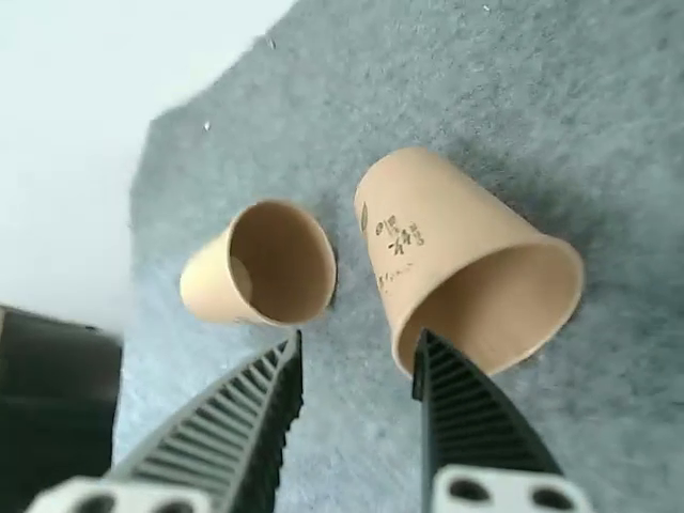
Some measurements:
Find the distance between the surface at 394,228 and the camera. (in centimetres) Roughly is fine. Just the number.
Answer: 19
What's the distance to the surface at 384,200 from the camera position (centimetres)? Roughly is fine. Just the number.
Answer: 21
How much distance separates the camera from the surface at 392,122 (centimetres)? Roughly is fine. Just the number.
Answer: 31
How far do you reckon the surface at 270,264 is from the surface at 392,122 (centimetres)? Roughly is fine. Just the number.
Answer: 13
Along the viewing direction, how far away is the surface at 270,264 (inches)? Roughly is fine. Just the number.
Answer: 13
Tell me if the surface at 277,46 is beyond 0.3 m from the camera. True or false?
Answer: True
